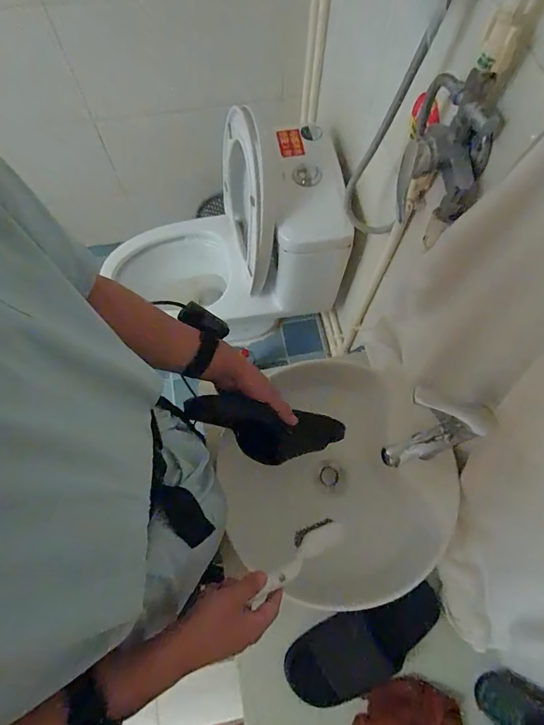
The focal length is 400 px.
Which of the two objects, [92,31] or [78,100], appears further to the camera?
[78,100]

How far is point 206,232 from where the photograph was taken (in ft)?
4.117

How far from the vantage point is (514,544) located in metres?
0.652

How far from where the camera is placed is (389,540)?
662 mm

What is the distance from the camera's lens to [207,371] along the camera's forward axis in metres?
0.548

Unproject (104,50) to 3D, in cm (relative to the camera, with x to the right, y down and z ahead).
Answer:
(-47.7, -89.0, 113.0)

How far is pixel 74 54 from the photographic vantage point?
3.769ft

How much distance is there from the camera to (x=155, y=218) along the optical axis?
150.8 cm

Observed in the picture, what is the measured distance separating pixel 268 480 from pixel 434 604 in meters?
0.373

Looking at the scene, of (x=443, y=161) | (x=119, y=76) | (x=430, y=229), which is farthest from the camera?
(x=119, y=76)

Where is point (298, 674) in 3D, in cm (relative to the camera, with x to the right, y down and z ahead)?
(4.5, 52.4, 66.6)

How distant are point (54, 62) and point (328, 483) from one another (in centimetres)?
138.1

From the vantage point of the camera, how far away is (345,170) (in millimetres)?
927

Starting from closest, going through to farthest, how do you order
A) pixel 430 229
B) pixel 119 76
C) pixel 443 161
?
pixel 443 161 < pixel 430 229 < pixel 119 76

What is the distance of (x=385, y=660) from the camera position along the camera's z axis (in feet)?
2.262

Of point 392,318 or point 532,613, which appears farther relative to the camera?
point 392,318

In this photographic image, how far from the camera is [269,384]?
0.572 meters

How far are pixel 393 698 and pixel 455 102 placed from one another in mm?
890

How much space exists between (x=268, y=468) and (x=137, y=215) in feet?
3.885

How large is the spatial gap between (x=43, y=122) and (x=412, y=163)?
1.296m

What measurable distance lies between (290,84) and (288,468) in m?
0.923

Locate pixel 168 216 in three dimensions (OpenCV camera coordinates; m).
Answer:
(-0.390, -0.550, 1.491)

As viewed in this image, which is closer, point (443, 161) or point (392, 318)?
point (443, 161)
